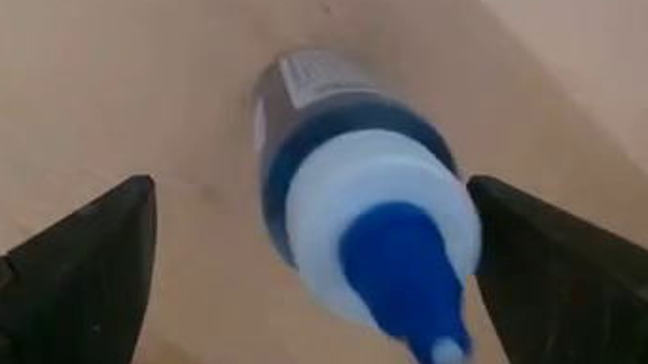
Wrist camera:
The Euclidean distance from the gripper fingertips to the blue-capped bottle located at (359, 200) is 2.6 centimetres.
